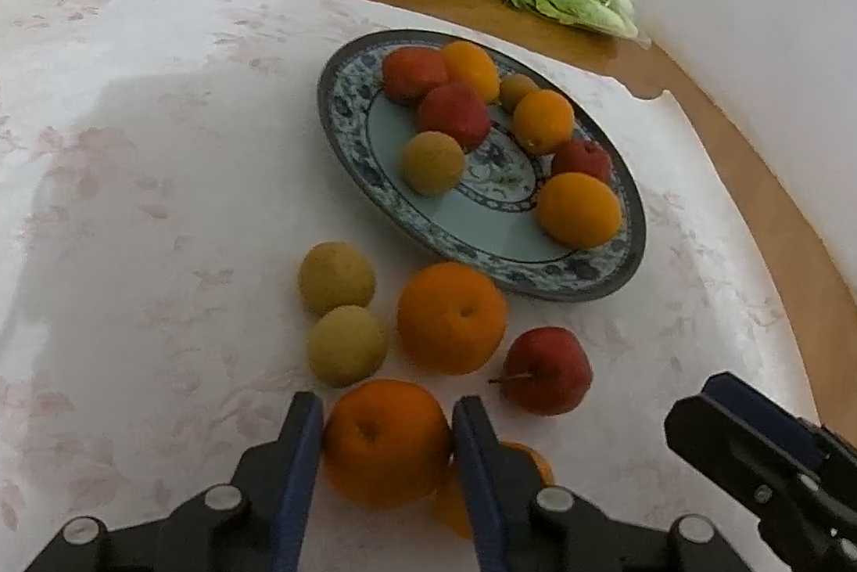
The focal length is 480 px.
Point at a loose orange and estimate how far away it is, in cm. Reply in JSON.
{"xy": [388, 447], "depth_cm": 11.3}
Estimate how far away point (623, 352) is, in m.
0.196
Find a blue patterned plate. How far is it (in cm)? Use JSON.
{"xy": [599, 281], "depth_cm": 19.2}
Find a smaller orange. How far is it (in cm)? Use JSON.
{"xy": [449, 504], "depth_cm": 12.3}
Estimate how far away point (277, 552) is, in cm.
7.0
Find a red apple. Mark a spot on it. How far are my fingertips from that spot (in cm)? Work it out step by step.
Where the fingertips would meet: pixel (381, 408), depth ≈ 13.1 cm
Red apple: pixel (546, 370), depth ≈ 14.7 cm
Forward = object depth - fingertip depth = 14.7 - 13.1 = 1.6 cm
Right of the fingertips ≈ 5.4 cm
Down from the fingertips ≈ -0.7 cm
Total distance = √(forward² + right² + down²) = √(1.6² + 5.4² + (-0.7)²) = 5.7 cm
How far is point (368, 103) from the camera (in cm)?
21.6
